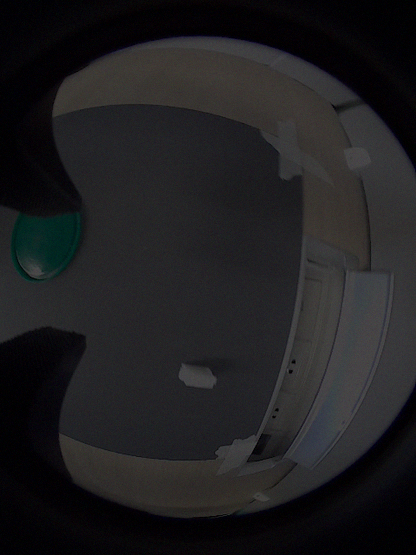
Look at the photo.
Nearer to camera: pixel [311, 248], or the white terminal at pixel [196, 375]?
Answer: white terminal at pixel [196, 375]
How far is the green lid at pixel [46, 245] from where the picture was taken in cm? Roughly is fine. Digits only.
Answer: 16
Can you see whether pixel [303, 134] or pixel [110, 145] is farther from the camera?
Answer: pixel [303, 134]
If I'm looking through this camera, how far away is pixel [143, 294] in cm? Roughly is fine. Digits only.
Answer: 19
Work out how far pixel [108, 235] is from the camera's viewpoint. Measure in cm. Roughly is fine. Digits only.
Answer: 18
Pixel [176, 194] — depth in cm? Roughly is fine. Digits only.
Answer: 19
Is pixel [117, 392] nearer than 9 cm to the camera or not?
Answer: no
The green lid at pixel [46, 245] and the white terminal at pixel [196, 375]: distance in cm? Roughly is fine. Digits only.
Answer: 17
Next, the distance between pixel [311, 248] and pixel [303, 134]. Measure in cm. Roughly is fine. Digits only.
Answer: 17
